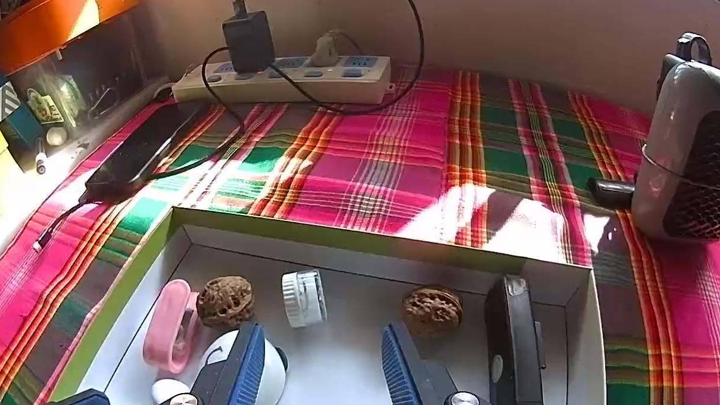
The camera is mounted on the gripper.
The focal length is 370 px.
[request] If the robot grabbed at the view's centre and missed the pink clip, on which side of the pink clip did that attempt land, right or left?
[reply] right
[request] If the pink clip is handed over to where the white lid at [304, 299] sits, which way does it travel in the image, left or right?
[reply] right
